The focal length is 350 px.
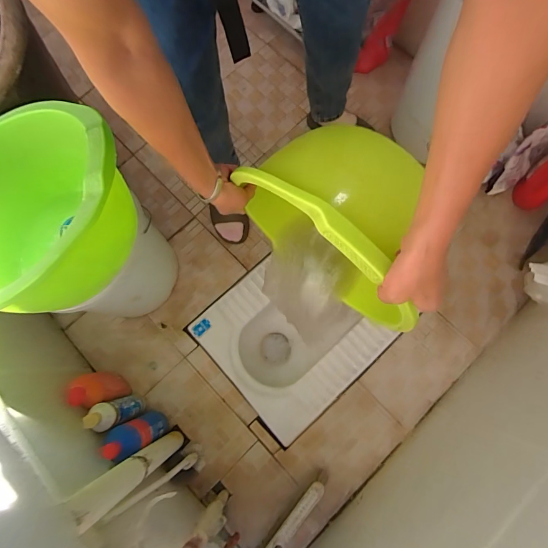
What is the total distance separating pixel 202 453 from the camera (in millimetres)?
904

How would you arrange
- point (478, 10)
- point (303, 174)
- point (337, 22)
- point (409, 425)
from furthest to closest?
point (409, 425), point (337, 22), point (303, 174), point (478, 10)

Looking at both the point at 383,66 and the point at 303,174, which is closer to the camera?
the point at 303,174

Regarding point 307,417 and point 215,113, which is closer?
point 215,113

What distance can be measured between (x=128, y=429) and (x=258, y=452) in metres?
0.337

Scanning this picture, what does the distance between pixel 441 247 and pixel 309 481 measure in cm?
73.7

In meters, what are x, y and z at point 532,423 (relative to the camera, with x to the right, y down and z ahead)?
(0.541, 0.312, 0.725)

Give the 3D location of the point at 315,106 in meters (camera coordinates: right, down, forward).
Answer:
(0.115, -0.468, 0.965)

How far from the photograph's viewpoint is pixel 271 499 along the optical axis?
2.782 feet

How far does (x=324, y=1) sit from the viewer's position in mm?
598

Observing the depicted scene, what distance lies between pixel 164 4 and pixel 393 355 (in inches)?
36.24

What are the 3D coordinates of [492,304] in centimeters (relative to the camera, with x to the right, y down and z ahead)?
(59.8, 8.3, 94.6)

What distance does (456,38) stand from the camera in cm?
30.5

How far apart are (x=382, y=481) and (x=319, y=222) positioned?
74.6 cm

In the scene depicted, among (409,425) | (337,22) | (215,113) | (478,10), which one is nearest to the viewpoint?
(478,10)

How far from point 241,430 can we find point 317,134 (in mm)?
762

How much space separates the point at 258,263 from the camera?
3.386 ft

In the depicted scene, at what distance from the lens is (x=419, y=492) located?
29.53 inches

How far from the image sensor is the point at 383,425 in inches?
36.05

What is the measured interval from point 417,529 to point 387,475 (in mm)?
184

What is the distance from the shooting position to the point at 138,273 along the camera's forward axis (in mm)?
928

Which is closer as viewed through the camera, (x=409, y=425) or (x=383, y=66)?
(x=409, y=425)

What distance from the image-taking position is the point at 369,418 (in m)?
0.919
